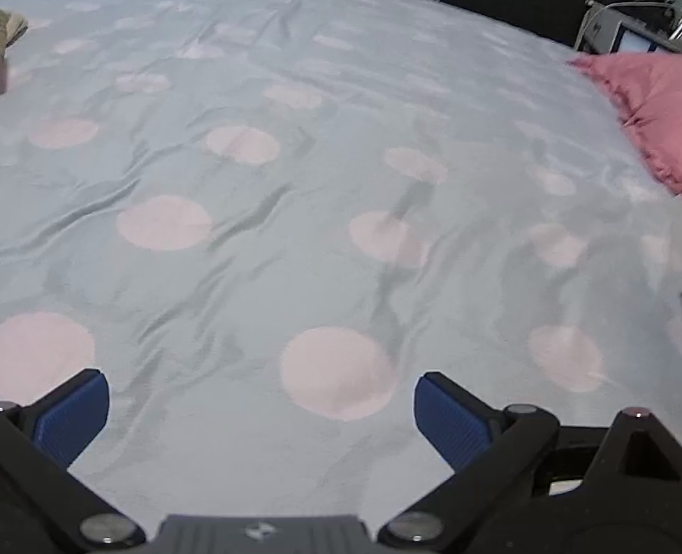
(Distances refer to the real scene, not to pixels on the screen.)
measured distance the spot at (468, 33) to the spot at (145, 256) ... 40.3 inches
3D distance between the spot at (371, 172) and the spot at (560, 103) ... 21.8 inches
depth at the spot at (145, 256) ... 13.8 inches
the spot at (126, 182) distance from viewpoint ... 16.1 inches
